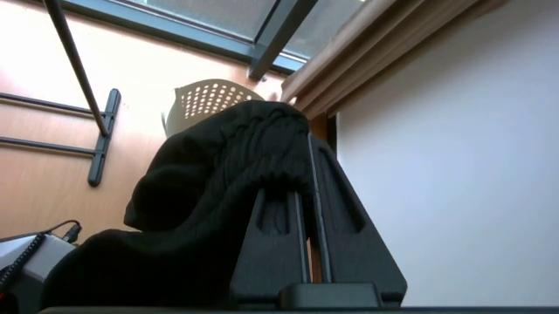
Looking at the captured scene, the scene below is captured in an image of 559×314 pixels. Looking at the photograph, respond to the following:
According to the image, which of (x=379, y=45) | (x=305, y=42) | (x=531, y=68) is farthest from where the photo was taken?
(x=305, y=42)

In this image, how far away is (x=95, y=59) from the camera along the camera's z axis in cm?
117.4

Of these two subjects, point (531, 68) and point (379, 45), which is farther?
point (379, 45)

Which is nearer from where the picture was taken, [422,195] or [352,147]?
[422,195]

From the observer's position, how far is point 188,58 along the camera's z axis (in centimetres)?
134.2

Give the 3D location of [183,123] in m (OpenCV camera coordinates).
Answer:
(-0.395, -0.143, 1.182)

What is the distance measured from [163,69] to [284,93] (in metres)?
0.57

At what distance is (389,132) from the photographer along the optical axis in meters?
1.16

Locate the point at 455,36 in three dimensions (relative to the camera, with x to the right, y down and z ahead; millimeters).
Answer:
(599, -412, 949)

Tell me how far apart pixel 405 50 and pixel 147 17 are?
3.556 ft

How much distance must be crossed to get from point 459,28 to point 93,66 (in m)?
1.39

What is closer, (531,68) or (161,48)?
(531,68)

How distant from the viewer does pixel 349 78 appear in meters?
1.15

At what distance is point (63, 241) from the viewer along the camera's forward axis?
788 millimetres

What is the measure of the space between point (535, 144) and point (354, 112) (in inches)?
29.40

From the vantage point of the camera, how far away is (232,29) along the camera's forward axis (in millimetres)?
1370

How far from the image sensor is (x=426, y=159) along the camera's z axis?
986mm

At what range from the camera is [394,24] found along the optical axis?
2.935 feet

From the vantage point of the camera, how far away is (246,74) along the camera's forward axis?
4.758 ft

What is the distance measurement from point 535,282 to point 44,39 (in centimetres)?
178.9

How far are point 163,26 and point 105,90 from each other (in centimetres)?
38.1

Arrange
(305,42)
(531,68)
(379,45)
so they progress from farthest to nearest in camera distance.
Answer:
(305,42) → (379,45) → (531,68)

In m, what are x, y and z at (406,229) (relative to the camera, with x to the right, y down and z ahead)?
(0.462, 0.261, 1.017)
